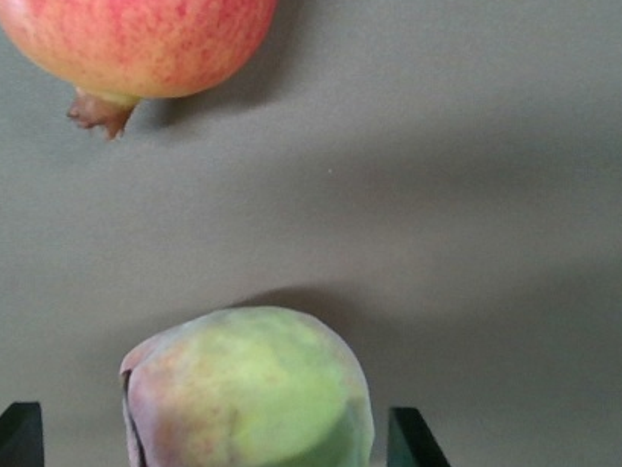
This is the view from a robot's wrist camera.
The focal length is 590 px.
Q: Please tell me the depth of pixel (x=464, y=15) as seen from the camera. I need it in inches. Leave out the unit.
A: 7.2
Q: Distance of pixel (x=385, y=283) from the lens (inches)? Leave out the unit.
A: 8.0
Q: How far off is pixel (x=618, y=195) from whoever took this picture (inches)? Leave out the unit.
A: 7.6
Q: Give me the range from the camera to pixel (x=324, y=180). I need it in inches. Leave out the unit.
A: 7.7
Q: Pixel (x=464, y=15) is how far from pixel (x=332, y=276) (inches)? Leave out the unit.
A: 3.7
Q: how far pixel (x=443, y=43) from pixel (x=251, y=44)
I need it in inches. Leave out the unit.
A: 2.7
